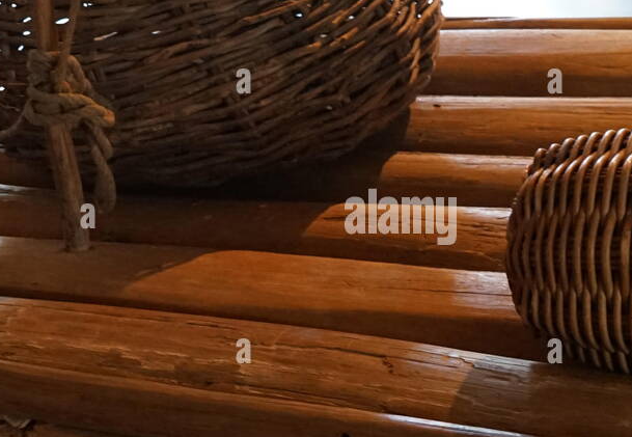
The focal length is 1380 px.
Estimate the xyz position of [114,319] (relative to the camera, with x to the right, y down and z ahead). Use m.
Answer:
(-0.24, 0.12, 1.67)

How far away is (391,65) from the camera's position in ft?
6.25

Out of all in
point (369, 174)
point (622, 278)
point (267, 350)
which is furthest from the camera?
point (369, 174)

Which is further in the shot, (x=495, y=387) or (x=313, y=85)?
(x=313, y=85)

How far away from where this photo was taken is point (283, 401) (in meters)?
1.46

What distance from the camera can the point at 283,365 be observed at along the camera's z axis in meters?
1.52

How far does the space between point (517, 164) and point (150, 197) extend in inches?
20.8

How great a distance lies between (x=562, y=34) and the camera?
7.65 ft

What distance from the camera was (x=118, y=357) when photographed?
1603 millimetres

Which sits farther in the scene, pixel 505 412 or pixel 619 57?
pixel 619 57

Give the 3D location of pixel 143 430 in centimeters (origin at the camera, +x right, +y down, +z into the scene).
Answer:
(-19, 24, 155)

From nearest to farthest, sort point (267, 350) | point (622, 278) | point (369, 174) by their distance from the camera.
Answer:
point (622, 278)
point (267, 350)
point (369, 174)

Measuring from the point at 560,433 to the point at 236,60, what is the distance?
26.6 inches

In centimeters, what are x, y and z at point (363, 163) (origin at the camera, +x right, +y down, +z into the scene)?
(7, -8, 200)

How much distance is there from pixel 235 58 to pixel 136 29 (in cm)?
13

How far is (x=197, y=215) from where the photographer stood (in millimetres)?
1929

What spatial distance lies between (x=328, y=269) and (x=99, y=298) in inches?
11.7

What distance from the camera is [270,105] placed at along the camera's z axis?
178 cm

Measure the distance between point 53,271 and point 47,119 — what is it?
22 centimetres

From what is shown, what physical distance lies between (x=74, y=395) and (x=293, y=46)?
52 centimetres

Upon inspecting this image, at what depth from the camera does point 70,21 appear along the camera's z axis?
1678mm

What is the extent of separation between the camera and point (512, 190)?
1883mm

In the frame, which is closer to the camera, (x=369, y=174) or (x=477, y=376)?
(x=477, y=376)
